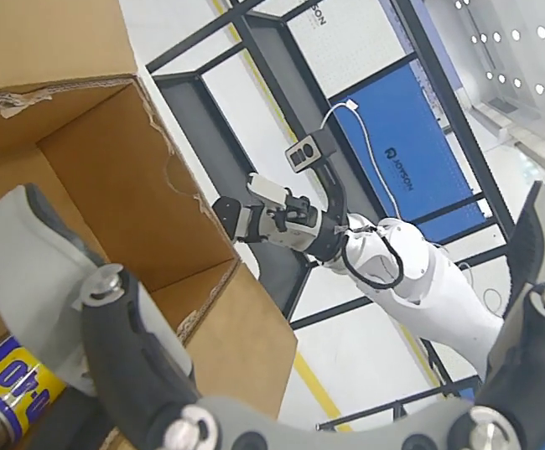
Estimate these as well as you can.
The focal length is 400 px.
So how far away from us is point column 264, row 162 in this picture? around 2.71m
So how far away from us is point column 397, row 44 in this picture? around 2.73m
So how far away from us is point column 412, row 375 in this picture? around 3.33m
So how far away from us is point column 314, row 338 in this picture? around 2.36m
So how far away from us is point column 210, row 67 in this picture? around 1.28m
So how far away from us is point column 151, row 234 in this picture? around 0.48m
